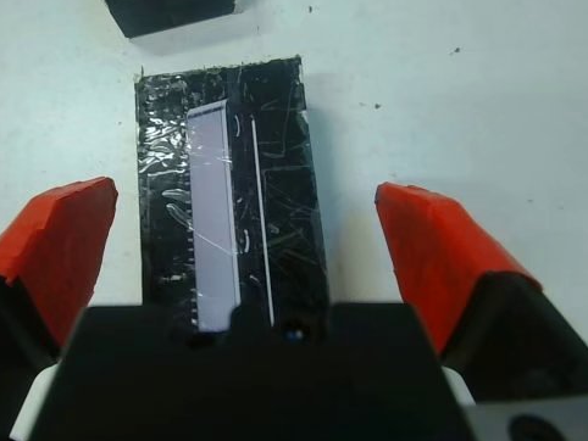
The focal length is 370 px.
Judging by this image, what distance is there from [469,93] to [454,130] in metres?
0.016

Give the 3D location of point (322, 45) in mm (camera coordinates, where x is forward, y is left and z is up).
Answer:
(145, -11, 68)

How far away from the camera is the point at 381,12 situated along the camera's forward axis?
148mm

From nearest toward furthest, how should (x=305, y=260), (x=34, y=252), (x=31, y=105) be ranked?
(x=34, y=252) → (x=305, y=260) → (x=31, y=105)

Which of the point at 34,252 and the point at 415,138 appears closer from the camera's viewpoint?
the point at 34,252

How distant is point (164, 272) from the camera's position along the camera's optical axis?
10.3cm

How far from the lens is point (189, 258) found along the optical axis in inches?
4.08

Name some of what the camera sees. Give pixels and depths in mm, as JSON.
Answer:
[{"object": "lid", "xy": [229, 197], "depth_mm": 107}]

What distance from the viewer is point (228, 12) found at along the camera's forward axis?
0.145 m

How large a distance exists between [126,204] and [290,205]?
0.069 m

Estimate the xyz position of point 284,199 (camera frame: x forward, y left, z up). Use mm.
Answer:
(107, 3, 6)

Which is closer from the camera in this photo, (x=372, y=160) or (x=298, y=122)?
(x=298, y=122)

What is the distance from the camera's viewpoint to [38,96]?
0.456 feet

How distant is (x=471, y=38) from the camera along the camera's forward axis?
147 millimetres

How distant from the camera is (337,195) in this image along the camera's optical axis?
5.38 inches

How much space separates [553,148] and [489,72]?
0.035 meters

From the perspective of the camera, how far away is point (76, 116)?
0.138m
